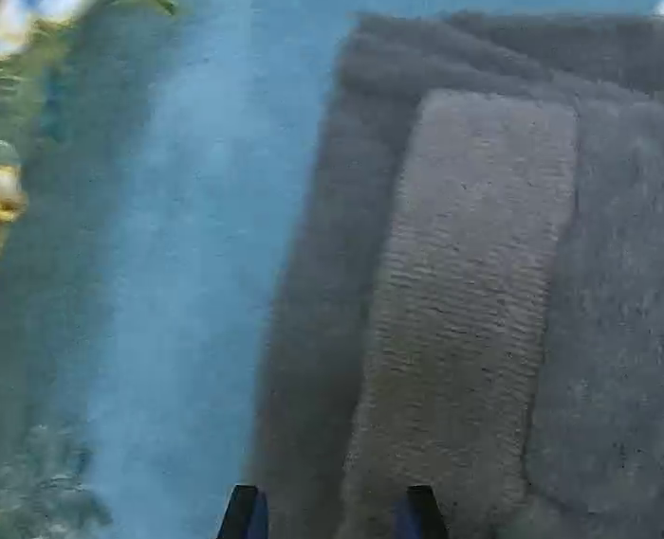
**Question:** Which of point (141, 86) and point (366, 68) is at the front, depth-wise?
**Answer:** Point (366, 68).

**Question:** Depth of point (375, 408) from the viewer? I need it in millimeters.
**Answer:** 191 mm.

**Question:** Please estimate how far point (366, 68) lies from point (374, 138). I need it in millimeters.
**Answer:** 29 mm.

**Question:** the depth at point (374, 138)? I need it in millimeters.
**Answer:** 212 mm.

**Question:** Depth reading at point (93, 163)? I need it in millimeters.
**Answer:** 278 mm.

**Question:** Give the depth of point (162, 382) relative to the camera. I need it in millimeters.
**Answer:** 240 mm.

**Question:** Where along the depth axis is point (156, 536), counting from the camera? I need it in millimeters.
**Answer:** 234 mm.

